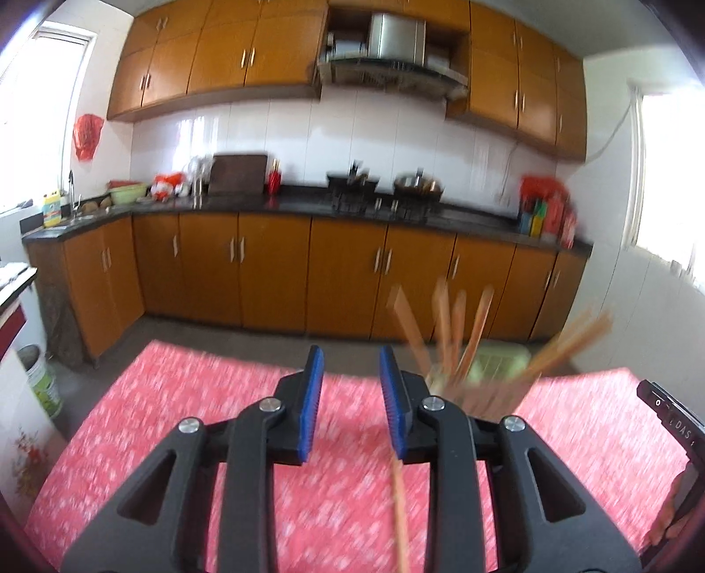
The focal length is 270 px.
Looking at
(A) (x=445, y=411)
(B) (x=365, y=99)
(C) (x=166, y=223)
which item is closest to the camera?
(A) (x=445, y=411)

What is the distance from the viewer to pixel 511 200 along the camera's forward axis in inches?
71.49

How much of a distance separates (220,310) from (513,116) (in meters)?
2.209

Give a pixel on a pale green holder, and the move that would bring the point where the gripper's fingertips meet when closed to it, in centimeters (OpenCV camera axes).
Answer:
[498,366], offset (19.3, 6.8, 17.7)

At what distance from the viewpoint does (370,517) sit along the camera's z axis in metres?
0.222

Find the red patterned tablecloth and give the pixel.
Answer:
(176, 419)

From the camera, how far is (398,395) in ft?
0.275

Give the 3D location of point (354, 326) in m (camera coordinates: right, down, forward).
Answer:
(0.015, 0.222, 1.554)

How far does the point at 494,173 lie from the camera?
68.39 inches

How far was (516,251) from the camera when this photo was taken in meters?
1.389

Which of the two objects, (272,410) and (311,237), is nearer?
(272,410)

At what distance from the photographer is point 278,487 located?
24.5 centimetres

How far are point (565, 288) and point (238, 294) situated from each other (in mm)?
2176

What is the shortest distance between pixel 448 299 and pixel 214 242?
135.0cm

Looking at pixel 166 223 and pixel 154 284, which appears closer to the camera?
pixel 166 223

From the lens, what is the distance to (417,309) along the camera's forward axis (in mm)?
1520

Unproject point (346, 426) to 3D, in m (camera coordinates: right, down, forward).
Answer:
(-0.008, 0.198, 0.350)

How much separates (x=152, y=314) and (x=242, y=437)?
1981 millimetres

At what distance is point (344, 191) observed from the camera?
1469 mm
